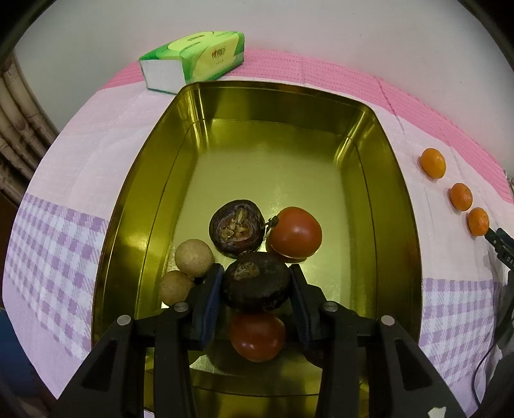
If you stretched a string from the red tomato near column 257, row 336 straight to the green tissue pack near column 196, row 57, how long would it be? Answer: 27.2 cm
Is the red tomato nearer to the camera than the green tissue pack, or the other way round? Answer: the red tomato
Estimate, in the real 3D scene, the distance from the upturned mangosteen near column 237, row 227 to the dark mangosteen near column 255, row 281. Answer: 3.4 cm
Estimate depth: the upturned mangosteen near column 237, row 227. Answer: 11.8 cm
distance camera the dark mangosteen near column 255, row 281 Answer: 10.0 cm
